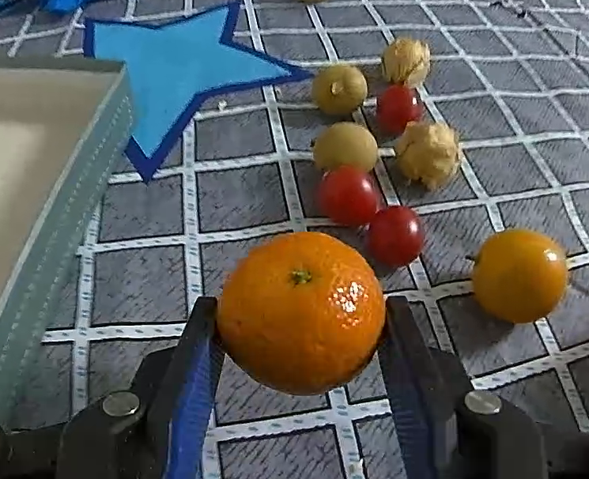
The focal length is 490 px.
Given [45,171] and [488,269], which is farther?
[45,171]

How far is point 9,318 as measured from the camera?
13.2 cm

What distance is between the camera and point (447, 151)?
197 mm

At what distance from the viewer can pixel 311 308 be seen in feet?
0.326

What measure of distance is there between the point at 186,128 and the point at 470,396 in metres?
0.191

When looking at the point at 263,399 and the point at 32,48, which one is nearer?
the point at 263,399

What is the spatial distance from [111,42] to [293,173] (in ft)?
0.546

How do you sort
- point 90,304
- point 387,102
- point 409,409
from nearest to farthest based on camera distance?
1. point 409,409
2. point 90,304
3. point 387,102

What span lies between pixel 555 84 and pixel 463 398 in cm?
26.2

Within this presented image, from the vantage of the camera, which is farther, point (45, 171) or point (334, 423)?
point (45, 171)

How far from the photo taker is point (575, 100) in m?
0.257

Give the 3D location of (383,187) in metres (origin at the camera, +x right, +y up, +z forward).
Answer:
(0.039, 0.022, 0.209)

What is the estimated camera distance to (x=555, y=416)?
14.6cm

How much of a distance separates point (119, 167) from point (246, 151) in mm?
60

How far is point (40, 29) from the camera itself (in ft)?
0.959

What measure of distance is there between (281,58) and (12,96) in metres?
0.155

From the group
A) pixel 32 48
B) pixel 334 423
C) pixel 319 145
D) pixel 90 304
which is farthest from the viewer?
pixel 32 48

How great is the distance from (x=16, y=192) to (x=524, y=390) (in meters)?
0.225

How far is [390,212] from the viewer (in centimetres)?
17.8

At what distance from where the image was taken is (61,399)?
14.7 centimetres

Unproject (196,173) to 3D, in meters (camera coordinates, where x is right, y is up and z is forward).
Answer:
(-0.044, 0.029, 0.212)

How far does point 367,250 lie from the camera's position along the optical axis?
0.188 metres

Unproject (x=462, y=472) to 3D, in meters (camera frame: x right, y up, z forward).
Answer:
(0.026, -0.038, 0.068)
